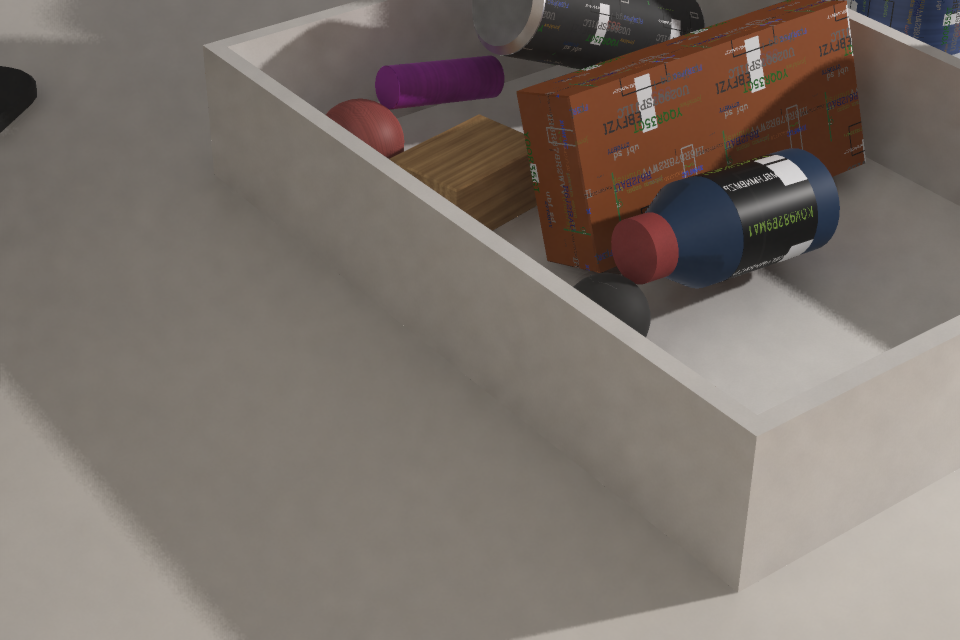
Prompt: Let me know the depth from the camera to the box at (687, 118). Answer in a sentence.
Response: The depth of the box at (687, 118) is 836 millimeters.

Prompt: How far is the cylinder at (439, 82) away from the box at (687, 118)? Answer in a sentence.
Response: Going straight from the cylinder at (439, 82) to the box at (687, 118) covers 143 millimeters.

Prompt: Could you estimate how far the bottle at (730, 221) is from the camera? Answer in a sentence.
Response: The camera depth at the bottle at (730, 221) is 775 millimeters.

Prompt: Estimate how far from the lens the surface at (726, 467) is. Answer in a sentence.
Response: The surface at (726, 467) sits 644 millimeters from the camera.

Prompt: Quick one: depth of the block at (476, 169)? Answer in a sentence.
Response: In this image, the depth of the block at (476, 169) is roughly 858 millimeters.

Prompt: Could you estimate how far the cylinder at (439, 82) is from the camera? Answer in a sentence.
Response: From the look of it, the cylinder at (439, 82) is 909 millimeters from the camera.

